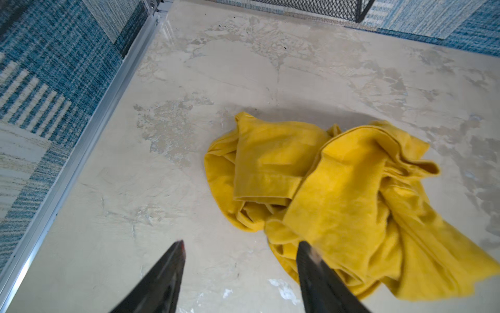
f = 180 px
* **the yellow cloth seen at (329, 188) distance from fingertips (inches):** 4.1
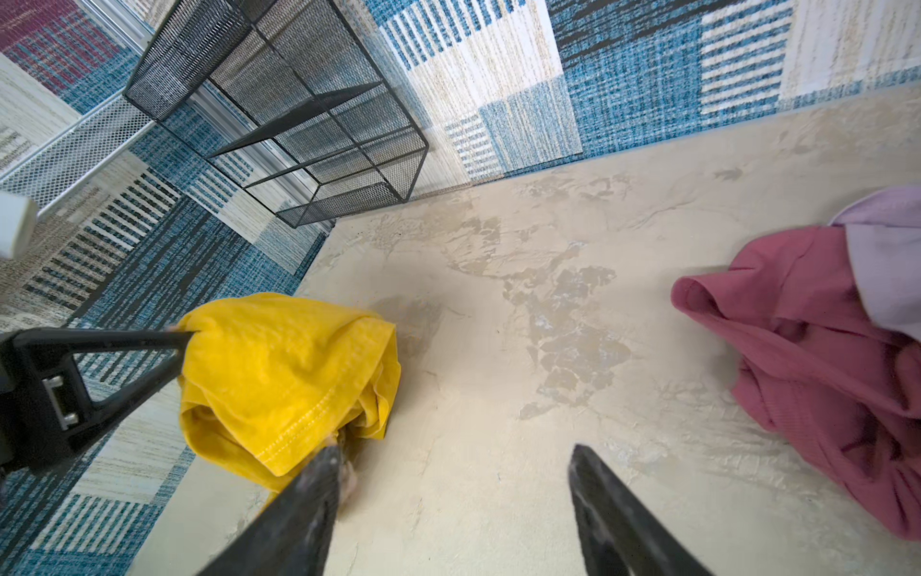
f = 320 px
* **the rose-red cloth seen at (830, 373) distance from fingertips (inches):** 8.9
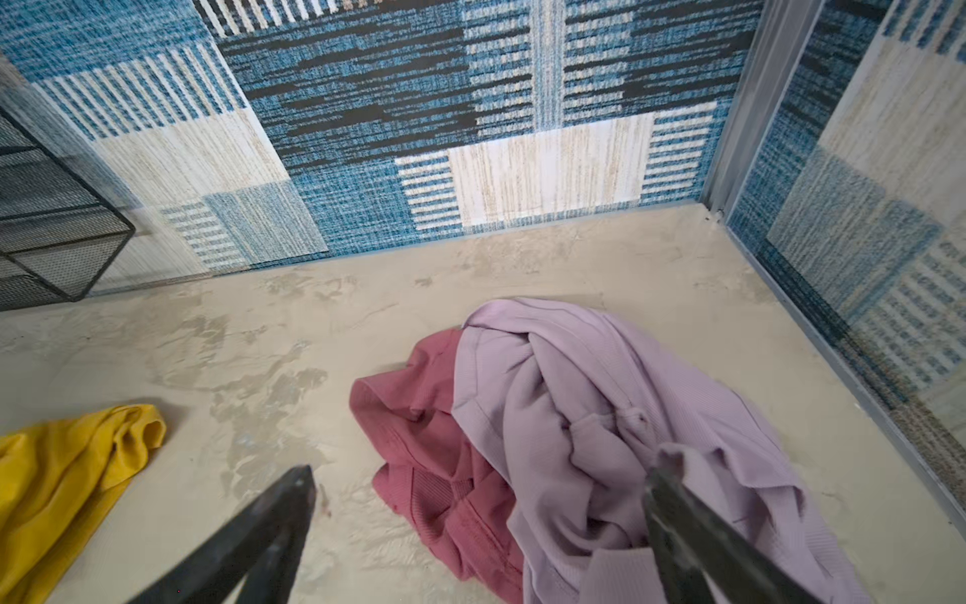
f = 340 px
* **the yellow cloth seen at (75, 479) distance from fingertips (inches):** 17.0
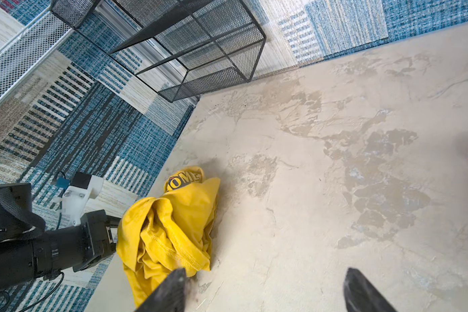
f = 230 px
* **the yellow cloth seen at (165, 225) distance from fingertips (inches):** 11.4
